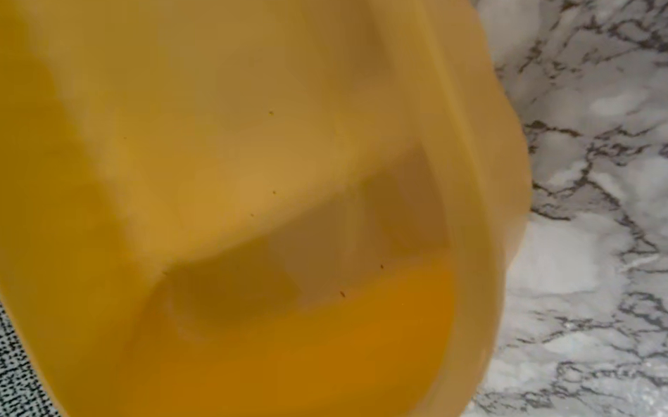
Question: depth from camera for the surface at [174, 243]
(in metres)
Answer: 0.239 metres.

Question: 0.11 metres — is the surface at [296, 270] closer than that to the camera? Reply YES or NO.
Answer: NO.

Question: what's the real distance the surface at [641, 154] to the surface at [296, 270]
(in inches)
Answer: 5.2 inches.

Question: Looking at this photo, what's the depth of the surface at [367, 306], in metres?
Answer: 0.176 metres.

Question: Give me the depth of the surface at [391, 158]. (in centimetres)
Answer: 15.7 centimetres.

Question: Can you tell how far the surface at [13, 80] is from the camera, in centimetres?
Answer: 22.8 centimetres.

